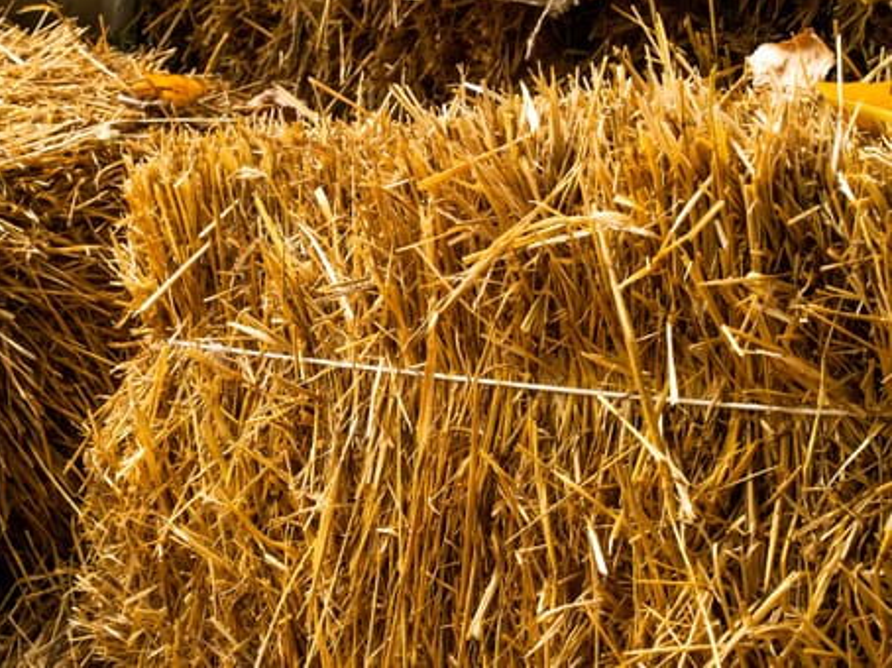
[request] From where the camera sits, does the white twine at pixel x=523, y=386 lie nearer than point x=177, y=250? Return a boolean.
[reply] True
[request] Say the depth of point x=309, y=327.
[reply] Around 1.44 metres.
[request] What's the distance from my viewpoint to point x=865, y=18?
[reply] Around 1.57 metres.
